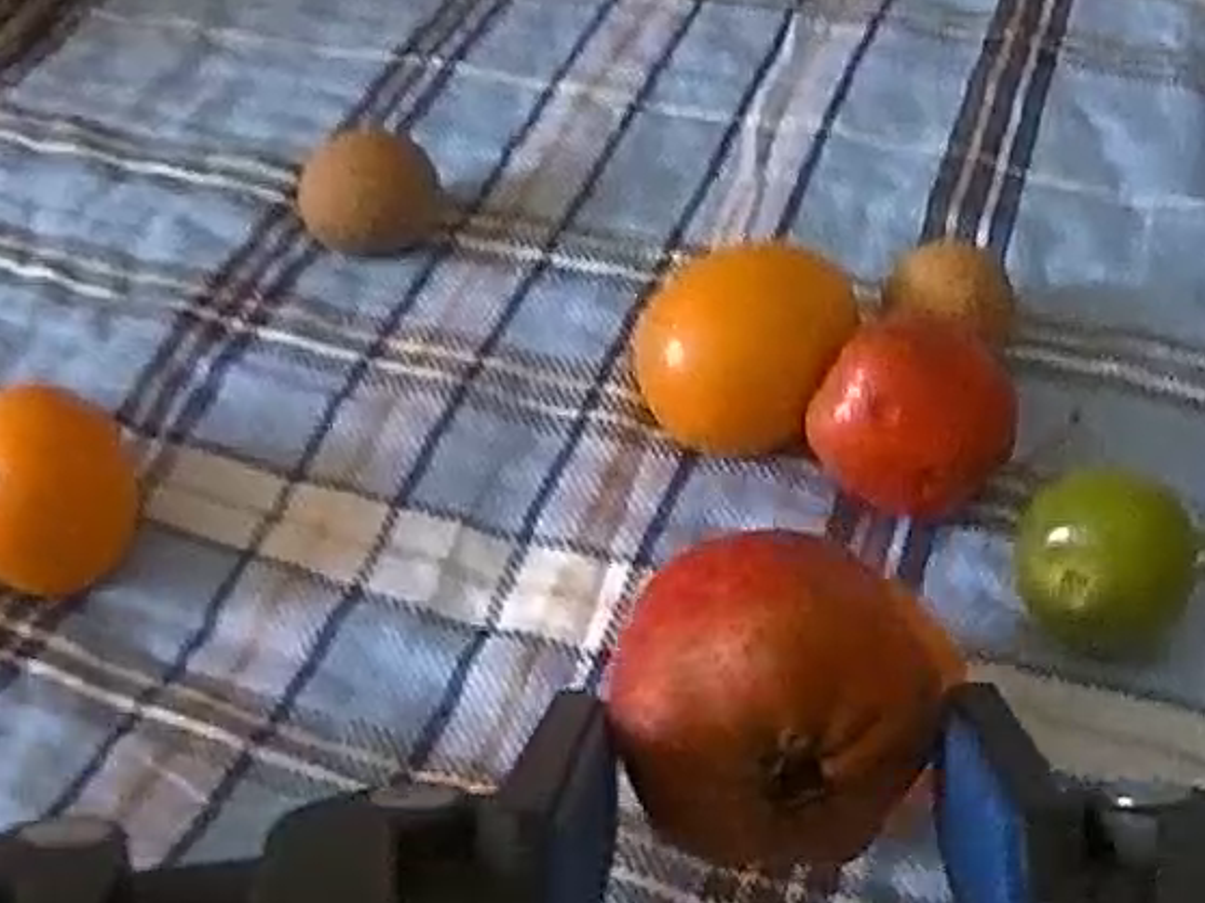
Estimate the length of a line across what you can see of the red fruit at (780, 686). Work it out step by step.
True size ≈ 3.1 cm
Edges: (713, 863), (835, 542)
Size in the image = √((835 − 713)² + (863 − 542)²) = 343 px
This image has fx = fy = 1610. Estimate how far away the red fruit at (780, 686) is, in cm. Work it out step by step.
Distance = focal length × true size / size in the image = 1610 × 3.1 / 343 = 14.6 cm
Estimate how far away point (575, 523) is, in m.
0.250
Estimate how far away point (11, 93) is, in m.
0.345
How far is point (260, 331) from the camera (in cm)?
28.2
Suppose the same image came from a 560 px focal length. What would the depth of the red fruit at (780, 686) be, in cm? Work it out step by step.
Distance = focal length × true size / size in the image = 560 × 3.1 / 343 = 5.1 cm
